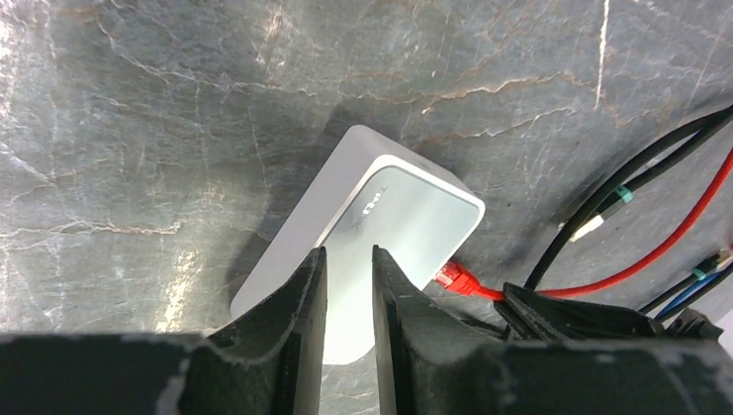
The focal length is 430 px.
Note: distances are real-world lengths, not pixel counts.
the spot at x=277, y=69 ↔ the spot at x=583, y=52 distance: 5.3 in
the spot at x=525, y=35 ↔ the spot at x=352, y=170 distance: 3.4 in
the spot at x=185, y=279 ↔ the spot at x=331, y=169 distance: 2.8 in
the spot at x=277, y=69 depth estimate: 5.1 in
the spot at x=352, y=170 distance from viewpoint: 5.6 in
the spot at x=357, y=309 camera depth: 7.2 in
